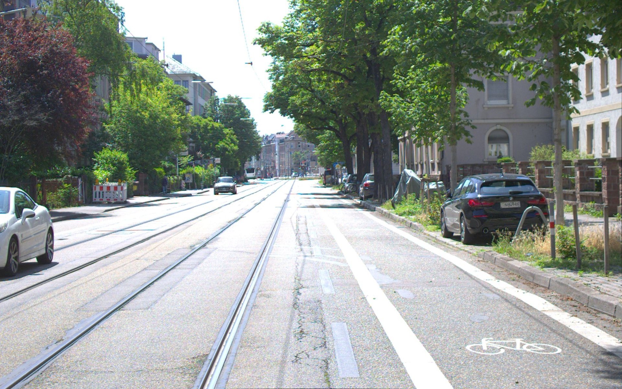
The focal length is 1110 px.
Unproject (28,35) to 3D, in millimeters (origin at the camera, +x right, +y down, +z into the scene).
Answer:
(-11619, -6393, 46081)

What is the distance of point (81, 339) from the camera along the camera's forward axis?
979 cm

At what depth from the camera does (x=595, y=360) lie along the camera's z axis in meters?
8.64

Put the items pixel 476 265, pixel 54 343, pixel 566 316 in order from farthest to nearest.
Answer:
pixel 476 265 > pixel 566 316 > pixel 54 343

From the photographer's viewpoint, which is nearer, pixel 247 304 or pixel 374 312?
pixel 374 312

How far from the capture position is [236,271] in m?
16.2

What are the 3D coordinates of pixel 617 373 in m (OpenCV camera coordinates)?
(2.24, 1.32, 8.06)

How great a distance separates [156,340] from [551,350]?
3.38m

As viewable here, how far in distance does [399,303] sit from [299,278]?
128 inches

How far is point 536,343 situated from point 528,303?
2881 millimetres

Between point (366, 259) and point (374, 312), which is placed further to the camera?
point (366, 259)

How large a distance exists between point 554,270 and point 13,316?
7285mm

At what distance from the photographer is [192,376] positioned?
26.2ft

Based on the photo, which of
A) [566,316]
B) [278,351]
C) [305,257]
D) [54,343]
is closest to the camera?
[278,351]

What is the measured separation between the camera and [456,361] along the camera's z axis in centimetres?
858

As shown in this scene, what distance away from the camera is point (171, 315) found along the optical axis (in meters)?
11.4

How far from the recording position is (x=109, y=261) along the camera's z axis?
18.4 m

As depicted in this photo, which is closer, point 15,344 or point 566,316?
point 15,344

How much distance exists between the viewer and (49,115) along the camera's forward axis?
47.8m

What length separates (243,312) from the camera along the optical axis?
11907 mm

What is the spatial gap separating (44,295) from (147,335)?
365 centimetres

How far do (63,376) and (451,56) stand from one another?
2307 centimetres

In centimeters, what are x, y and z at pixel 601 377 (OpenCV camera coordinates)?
(210, 133, 797)
